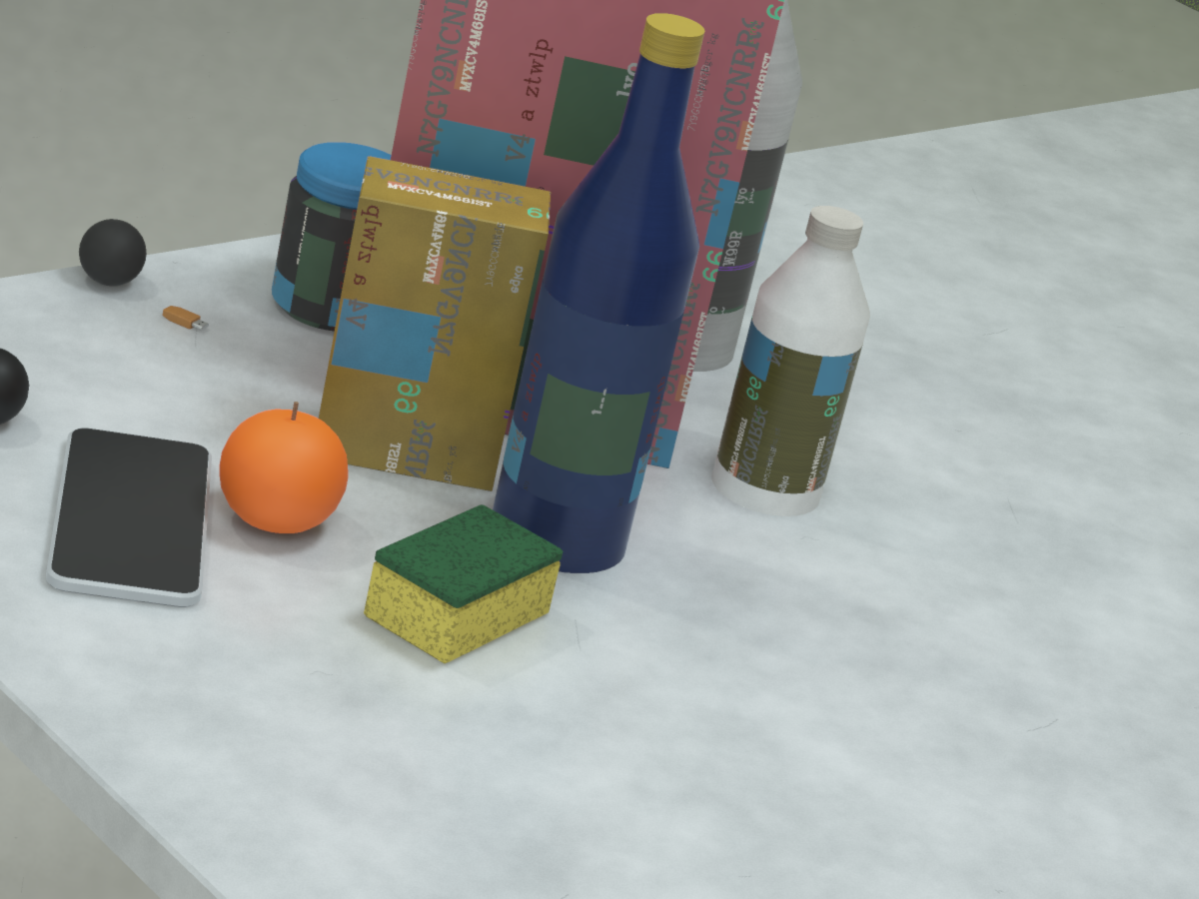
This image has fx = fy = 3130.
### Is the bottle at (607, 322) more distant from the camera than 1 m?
Yes

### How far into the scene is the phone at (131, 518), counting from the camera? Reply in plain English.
Around 1.61 m.

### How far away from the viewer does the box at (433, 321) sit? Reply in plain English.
The box at (433, 321) sits about 1.69 m away.

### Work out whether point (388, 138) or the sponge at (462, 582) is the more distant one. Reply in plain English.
Looks like point (388, 138).

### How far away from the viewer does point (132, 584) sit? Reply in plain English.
I'd estimate 1.56 m.

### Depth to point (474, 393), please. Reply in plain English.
1.71 m.

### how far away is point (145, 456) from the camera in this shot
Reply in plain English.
Close to 1.67 m.

